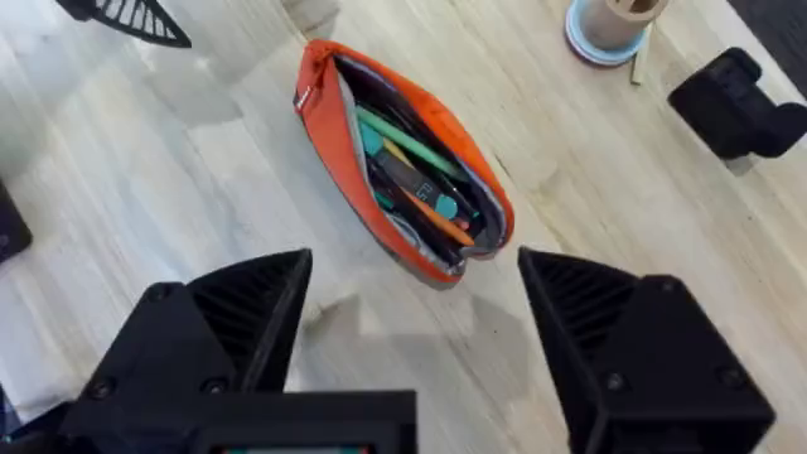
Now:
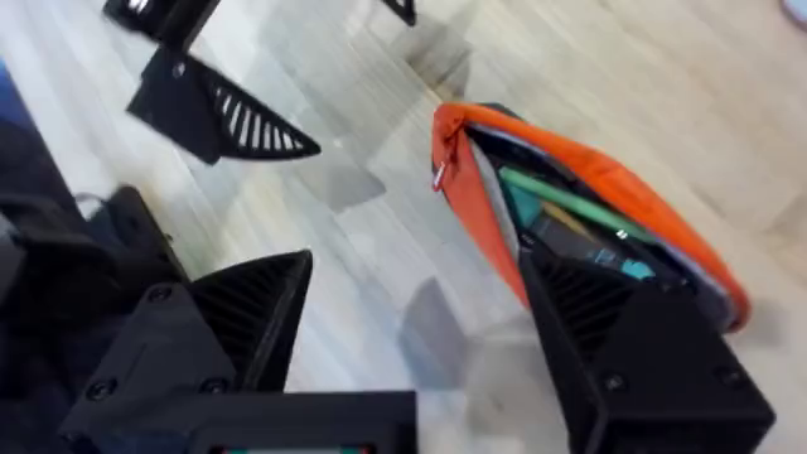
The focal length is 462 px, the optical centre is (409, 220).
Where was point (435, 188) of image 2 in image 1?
[297, 112]
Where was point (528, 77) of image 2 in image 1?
[386, 43]
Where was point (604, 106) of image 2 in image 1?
[440, 80]
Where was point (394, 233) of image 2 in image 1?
[247, 154]
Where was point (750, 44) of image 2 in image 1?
[542, 58]
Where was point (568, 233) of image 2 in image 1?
[401, 167]
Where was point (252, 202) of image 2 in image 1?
[93, 101]
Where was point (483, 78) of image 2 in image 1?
[348, 32]
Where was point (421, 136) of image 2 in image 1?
[286, 72]
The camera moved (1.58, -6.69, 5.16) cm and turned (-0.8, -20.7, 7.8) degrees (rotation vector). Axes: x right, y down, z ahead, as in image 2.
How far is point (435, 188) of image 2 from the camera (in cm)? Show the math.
Match in image 1: (297, 112)
Lens distortion: small
Without the rotation = (297, 112) rotated by (0.8, 20.7, -7.8) degrees = (452, 113)
Parallax in y = 113 - 188 = -75 px
Pixels from centre = 113 - 220 = -107 px
Depth = (focal length * move down - pixels from centre * move ahead) / parallax = (462 * (-6.69) - (-107) * 5.16) / (-75) = (-3090.78 - (-552.12)) / (-75) = -2538.66 / (-75) = 33.8 cm
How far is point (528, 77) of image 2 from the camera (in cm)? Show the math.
Match in image 1: (386, 43)
Lens distortion: small
Without the rotation = (386, 43) rotated by (0.8, 20.7, -7.8) degrees = (531, 22)
Parallax in y = 22 - 77 = -55 px
Pixels from centre = 22 - 220 = -198 px
Depth = (focal length * move down - pixels from centre * move ahead) / parallax = (462 * (-6.69) - (-198) * 5.16) / (-55) = (-3090.78 - (-1021.68)) / (-55) = -2069.1 / (-55) = 37.6 cm
